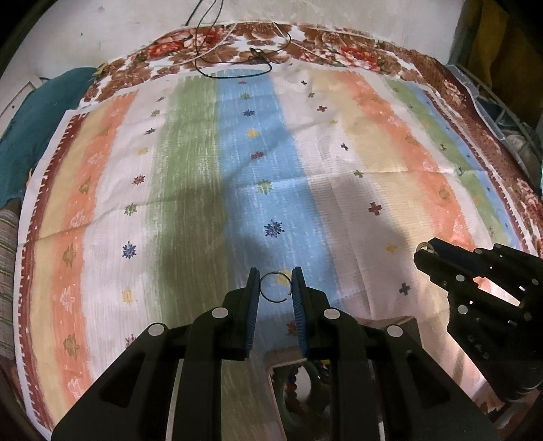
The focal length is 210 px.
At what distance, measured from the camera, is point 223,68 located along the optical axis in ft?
1.408

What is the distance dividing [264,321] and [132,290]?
15.8 cm

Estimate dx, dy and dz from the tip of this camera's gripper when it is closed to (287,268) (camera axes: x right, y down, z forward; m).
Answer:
(0.014, 0.015, 0.096)

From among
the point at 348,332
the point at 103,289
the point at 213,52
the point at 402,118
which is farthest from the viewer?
the point at 213,52

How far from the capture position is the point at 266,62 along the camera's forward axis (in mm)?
456

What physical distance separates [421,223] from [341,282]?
167 mm

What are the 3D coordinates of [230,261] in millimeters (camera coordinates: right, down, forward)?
(-50, 42, 226)

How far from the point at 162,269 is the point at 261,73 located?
473 millimetres

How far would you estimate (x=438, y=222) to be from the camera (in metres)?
0.268

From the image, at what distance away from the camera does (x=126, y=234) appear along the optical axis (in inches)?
8.78

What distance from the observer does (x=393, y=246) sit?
24.1 centimetres

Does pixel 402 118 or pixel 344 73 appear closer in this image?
pixel 402 118

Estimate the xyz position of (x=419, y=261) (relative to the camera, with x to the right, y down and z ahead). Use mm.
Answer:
(112, 29, 132)

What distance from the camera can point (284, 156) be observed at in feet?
0.957

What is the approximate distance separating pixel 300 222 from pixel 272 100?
268 mm

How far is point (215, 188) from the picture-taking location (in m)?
0.266

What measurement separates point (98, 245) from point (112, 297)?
3.10 inches

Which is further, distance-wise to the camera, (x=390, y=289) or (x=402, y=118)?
(x=402, y=118)

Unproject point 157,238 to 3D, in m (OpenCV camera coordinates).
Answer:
(-0.144, 0.018, 0.227)

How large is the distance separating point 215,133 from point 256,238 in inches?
7.72

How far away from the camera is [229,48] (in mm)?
476

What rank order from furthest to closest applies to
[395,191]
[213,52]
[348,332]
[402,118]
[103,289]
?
1. [213,52]
2. [402,118]
3. [395,191]
4. [103,289]
5. [348,332]

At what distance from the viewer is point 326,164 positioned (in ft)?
0.955

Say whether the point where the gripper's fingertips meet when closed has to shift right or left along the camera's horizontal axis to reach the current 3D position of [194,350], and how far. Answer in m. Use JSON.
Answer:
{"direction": "left", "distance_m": 0.026}

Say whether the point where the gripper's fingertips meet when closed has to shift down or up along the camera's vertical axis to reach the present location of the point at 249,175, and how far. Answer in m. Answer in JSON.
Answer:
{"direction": "up", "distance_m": 0.100}

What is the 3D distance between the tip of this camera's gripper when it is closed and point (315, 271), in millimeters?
107

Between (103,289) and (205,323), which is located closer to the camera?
(205,323)
